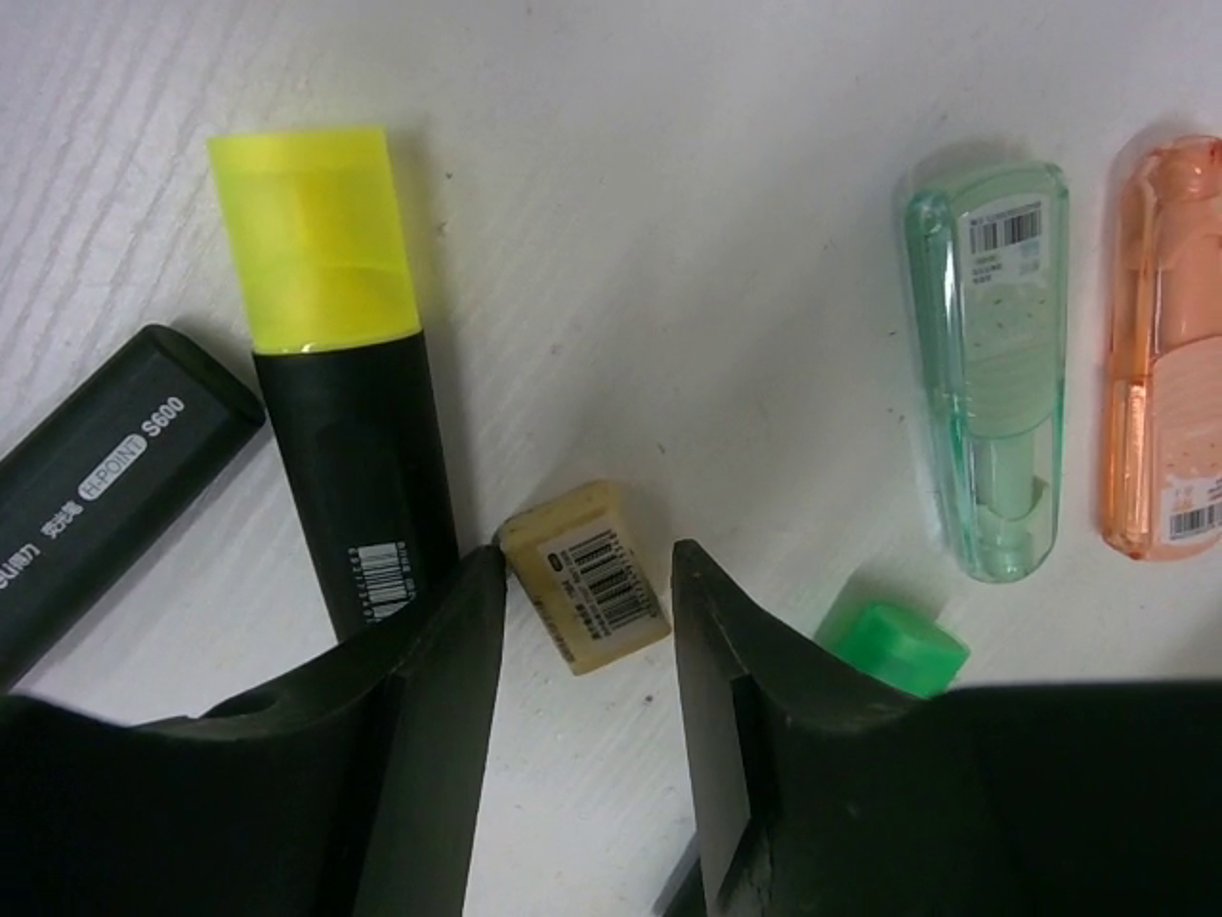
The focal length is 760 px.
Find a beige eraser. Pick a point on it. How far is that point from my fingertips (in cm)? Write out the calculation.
Where the fingertips would meet: pixel (588, 561), depth ≈ 14.9 cm
Beige eraser: pixel (569, 549), depth ≈ 14.1 cm
Forward = object depth - fingertip depth = 14.1 - 14.9 = -0.8 cm
Right of the fingertips ≈ -0.3 cm
Down from the fingertips ≈ -0.3 cm
Distance = √(forward² + right² + down²) = √((-0.8)² + (-0.3)² + (-0.3)²) = 0.9 cm
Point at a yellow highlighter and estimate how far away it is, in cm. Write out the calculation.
Position in the image: (308, 195)
Opposite edges: (263, 392), (427, 355)
Apparent size = √((427 - 263)² + (392 - 355)²) = 168 px
Actual size ≈ 2.7 cm
Depth = focal length × actual size / apparent size = 760 × 2.7 / 168 = 12.2 cm
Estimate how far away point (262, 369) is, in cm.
12.0
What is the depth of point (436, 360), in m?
0.136
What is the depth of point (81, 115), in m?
0.115
